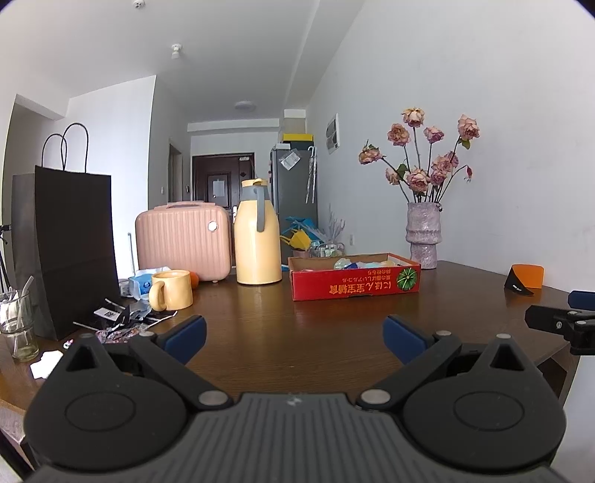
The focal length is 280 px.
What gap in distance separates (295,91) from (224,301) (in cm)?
349.6

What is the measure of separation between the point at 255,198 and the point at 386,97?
1251 millimetres

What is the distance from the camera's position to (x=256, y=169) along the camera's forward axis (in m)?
5.039

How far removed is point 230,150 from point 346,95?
325.2 cm

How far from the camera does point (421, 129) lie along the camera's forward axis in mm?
1178

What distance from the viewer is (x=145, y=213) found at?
76.2cm

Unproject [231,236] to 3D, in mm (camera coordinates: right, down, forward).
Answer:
(-210, -37, 896)

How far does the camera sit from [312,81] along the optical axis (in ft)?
9.859

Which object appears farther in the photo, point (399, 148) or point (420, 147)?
point (399, 148)

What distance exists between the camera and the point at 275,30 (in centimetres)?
200.8

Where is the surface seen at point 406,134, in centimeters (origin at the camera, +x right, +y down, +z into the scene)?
(34.9, -36.0, 78.0)

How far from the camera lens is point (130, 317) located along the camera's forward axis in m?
0.460

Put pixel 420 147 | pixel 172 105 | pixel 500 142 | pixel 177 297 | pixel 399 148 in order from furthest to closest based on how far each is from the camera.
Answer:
1. pixel 172 105
2. pixel 399 148
3. pixel 420 147
4. pixel 500 142
5. pixel 177 297

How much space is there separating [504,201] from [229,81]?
3400mm

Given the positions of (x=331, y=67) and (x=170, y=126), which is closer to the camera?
(x=331, y=67)

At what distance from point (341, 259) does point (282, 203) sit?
8.957ft

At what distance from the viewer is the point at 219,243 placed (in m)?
0.823

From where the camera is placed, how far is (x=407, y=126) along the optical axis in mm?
1309

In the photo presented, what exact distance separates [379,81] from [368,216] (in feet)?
3.187

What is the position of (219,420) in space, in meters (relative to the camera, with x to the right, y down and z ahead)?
(-0.016, 0.036, 0.048)

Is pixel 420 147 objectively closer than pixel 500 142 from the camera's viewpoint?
No

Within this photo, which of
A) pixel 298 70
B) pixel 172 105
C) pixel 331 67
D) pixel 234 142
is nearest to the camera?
pixel 331 67

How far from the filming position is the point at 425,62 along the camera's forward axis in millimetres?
1007
